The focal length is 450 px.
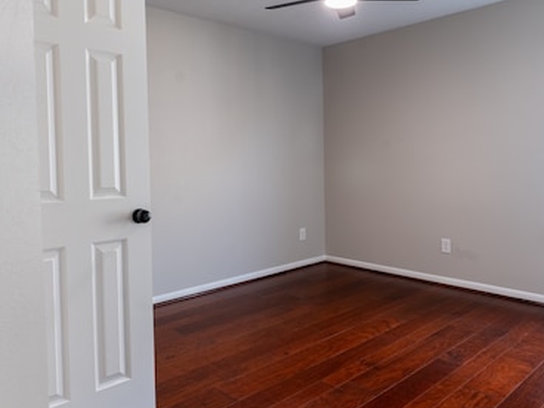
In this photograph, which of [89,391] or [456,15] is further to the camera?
[456,15]

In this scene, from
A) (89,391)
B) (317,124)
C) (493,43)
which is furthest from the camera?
(317,124)

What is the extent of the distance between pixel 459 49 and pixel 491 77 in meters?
0.41

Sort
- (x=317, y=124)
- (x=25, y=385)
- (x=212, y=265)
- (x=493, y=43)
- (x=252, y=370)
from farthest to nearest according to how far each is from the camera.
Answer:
1. (x=317, y=124)
2. (x=212, y=265)
3. (x=493, y=43)
4. (x=252, y=370)
5. (x=25, y=385)

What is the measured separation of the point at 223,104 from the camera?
4186 mm

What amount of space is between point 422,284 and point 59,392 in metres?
3.23

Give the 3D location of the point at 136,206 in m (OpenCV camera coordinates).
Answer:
(-0.60, 0.01, 2.03)

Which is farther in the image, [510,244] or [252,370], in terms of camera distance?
[510,244]

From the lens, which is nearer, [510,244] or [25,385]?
[25,385]

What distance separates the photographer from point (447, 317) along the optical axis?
3.31m

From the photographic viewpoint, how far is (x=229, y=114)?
4.24m

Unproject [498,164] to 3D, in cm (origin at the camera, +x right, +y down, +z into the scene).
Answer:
(192, -33, 365)

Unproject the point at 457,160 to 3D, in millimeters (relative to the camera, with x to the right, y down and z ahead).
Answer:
(1679, -397, 3911)

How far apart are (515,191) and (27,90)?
3642 mm

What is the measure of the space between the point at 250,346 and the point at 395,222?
2.19 metres

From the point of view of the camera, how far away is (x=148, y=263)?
2.09 meters

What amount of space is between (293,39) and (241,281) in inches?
101

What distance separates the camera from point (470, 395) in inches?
88.1

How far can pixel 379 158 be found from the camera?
4.54 m

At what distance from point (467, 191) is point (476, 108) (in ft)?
2.40

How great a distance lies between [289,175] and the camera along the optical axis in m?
4.80

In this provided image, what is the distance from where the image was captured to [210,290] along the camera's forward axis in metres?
4.18

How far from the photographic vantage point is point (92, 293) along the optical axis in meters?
1.92
